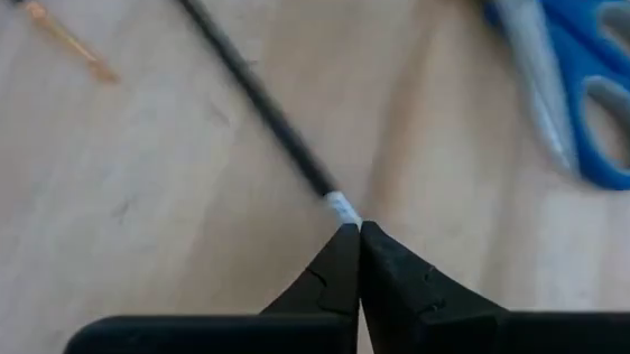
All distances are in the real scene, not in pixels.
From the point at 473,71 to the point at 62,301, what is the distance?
158mm

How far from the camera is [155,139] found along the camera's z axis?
115 mm

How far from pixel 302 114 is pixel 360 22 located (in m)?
0.043

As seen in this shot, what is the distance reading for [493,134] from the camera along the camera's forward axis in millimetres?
135

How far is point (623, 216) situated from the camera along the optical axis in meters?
0.138

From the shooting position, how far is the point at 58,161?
110 millimetres

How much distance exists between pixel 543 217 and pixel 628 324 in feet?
0.370

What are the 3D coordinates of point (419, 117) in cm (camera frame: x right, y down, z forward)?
(3.8, -2.2, 13.2)

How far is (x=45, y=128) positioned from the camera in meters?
0.111

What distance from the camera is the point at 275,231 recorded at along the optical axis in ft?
0.381

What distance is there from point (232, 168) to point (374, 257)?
5.7 cm

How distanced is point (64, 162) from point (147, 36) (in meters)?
0.048

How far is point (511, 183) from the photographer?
13.3 cm

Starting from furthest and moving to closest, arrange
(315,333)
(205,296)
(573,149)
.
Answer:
1. (573,149)
2. (205,296)
3. (315,333)

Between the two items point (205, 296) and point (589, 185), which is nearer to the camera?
point (205, 296)

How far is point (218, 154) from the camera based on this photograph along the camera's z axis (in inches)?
4.62

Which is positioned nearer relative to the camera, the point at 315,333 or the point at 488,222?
the point at 315,333

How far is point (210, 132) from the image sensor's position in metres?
0.118

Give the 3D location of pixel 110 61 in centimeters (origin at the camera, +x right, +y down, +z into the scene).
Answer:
(-6.6, -3.8, 11.7)

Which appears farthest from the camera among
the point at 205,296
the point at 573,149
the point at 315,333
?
the point at 573,149

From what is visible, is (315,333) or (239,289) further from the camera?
(239,289)

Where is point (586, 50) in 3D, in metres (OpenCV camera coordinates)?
(0.106, -0.049, 0.138)
